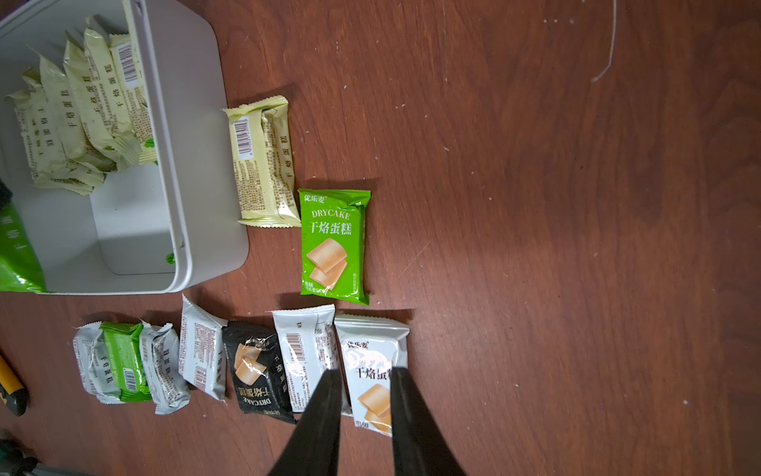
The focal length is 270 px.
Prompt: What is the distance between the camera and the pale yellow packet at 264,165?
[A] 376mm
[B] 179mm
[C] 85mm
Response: [B]

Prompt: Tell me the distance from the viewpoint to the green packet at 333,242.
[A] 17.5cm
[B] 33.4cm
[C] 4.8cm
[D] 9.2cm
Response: [A]

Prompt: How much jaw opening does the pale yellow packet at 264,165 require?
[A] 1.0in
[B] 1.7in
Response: [B]

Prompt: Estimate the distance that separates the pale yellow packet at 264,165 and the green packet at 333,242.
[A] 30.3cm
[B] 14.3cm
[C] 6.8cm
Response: [C]

